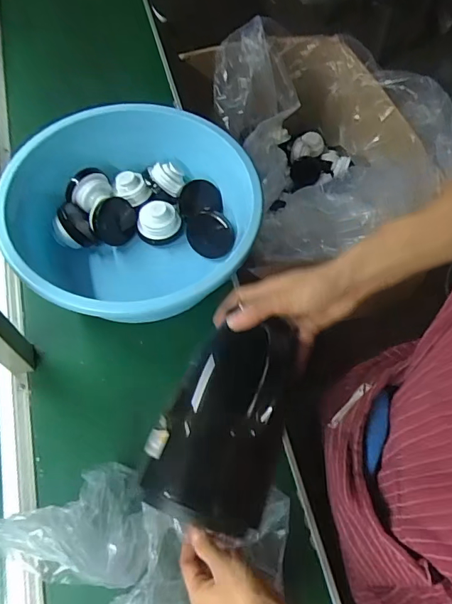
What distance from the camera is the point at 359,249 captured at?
45.8 cm

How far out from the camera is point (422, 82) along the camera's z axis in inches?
36.23

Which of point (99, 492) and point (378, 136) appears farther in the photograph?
point (378, 136)

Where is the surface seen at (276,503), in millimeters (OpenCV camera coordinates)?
(60, 238, 553)

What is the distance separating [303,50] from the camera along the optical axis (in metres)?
1.057

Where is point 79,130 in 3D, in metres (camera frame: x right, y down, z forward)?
(-0.224, -0.262, 0.711)

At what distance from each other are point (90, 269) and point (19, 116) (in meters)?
0.631

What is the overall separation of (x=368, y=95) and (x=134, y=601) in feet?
3.267

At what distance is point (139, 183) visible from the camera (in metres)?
0.769

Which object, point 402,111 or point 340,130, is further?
point 340,130

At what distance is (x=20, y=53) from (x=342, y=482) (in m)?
1.119

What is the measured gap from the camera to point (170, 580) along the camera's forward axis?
0.533 metres

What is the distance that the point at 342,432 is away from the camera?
19.14 inches

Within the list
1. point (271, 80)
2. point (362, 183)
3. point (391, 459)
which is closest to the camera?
point (391, 459)

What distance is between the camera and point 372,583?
1.474 ft

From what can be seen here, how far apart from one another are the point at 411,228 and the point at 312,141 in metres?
0.831

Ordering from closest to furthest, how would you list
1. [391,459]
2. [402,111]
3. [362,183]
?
1. [391,459]
2. [362,183]
3. [402,111]

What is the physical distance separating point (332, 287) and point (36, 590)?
1.550 ft

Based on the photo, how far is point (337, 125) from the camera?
112.4 centimetres

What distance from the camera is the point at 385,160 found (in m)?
0.950

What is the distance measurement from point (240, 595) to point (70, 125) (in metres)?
0.649

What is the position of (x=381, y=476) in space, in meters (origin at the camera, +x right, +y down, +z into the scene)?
(0.151, 0.170, 0.455)

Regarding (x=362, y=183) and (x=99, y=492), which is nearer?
(x=99, y=492)
